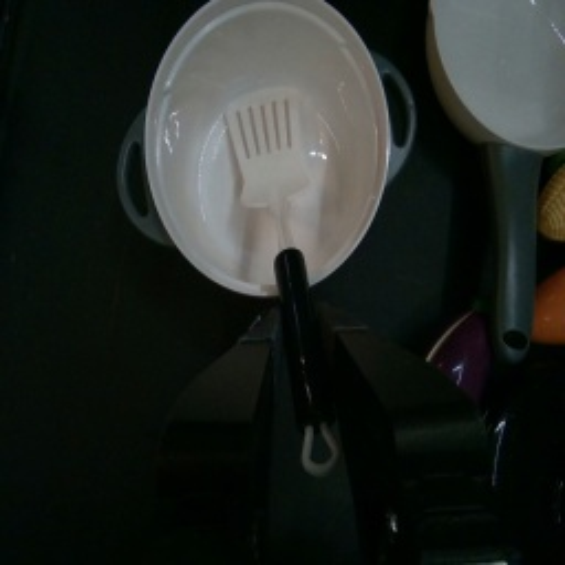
Which is nearer to the camera, would you say: pixel (420,265) or pixel (446,340)? -> pixel (446,340)
Say the depth of pixel (217,124). Don't use digits. -> eight inches
How far apart are pixel (519,43) and pixel (464,296) in real space, point to point? Don't use digits. -> five inches
How far apart are pixel (420,265) and pixel (204,354) in real space, point to point? Don't use digits. -> six inches
What's the camera's distance to pixel (519,43)? Don't use digits. -> nine inches
Depth of pixel (544,312) from the viewer? Don't use digits. -> eight inches
